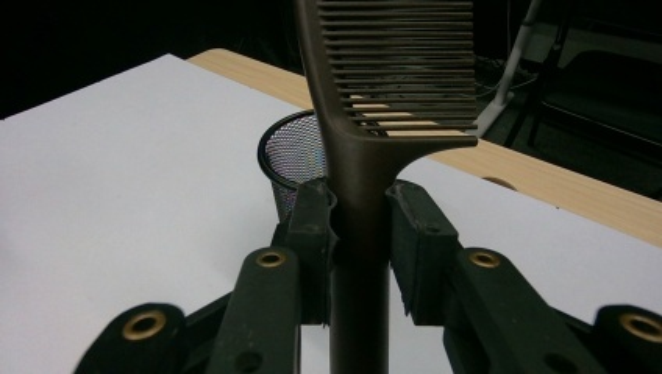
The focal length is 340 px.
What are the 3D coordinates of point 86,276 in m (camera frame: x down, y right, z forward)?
(0.073, -0.197, 0.273)

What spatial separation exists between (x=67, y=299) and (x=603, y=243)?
431 millimetres

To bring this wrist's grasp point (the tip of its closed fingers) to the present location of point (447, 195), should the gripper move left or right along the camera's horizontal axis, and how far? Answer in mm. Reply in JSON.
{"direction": "right", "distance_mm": 103}

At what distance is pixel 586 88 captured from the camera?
0.879 metres

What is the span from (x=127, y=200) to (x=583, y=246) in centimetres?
41.5

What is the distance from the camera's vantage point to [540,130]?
144.0 cm

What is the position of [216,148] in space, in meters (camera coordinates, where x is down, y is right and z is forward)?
(-0.043, -0.130, 0.387)

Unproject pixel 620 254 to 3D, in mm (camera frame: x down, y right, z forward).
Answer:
(56, 235, 273)

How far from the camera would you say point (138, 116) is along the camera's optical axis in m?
0.437

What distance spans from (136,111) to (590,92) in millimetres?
1023

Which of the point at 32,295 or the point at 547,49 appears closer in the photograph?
the point at 32,295

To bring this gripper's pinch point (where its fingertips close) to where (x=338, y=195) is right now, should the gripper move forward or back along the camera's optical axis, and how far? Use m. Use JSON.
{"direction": "back", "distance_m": 0.030}

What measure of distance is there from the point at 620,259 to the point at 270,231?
288 mm

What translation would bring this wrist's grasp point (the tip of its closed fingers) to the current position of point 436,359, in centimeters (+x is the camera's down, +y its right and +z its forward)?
(10.8, 6.1, 11.1)

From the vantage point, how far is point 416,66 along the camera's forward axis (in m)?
0.080

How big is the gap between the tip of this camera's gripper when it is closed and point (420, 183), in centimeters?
24.0

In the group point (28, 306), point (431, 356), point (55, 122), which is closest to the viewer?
point (431, 356)

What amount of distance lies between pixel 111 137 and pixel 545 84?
1013 millimetres

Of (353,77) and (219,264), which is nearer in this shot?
(353,77)

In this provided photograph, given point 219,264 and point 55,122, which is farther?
point 55,122

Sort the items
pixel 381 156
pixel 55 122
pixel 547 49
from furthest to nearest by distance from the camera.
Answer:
pixel 547 49 → pixel 55 122 → pixel 381 156

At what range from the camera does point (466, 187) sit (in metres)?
0.331

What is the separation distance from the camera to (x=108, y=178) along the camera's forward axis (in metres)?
0.355

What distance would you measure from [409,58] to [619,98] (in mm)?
1045

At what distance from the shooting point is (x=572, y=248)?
0.279 m

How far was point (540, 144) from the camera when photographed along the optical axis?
1.384 m

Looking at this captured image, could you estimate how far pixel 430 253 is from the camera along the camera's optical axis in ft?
0.214
